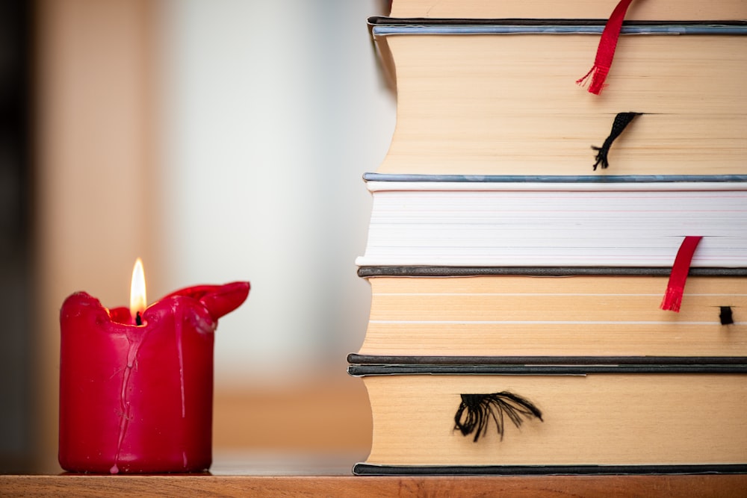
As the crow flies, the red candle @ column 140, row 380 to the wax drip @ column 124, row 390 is 0.3 in.
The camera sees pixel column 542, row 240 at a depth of 19.5 in.
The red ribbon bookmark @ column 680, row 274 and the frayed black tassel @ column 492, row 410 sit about 3.7 in from each other.
